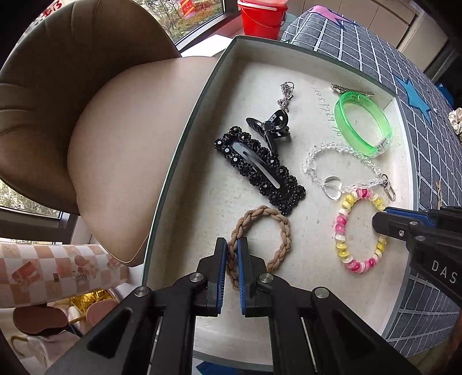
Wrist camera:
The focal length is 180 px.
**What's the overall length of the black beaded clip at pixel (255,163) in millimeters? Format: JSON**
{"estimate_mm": 81}

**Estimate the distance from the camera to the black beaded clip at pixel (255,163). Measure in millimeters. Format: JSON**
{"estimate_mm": 134}

